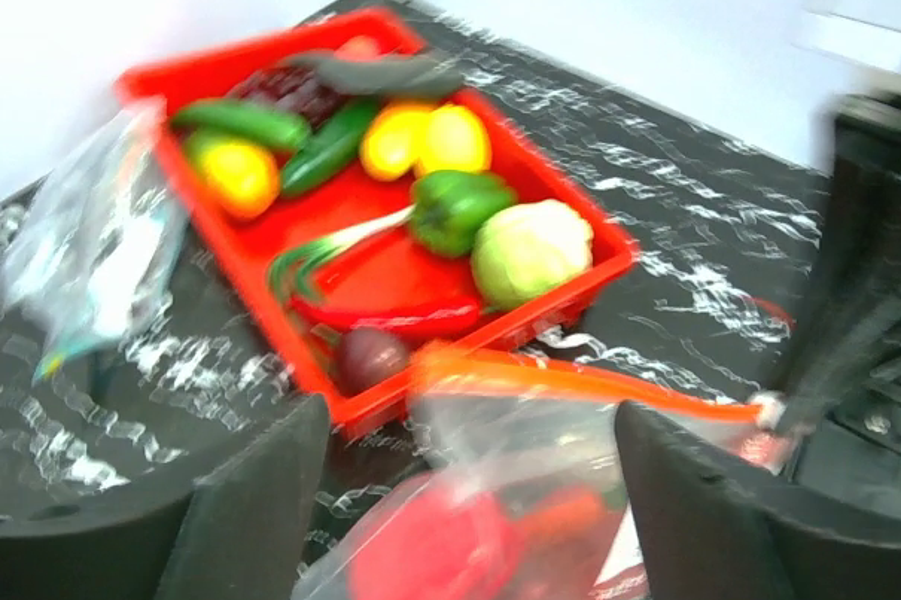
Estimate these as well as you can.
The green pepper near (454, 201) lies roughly 0.382 m from the fingertips.
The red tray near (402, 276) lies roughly 0.409 m from the fingertips.
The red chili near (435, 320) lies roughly 0.334 m from the fingertips.
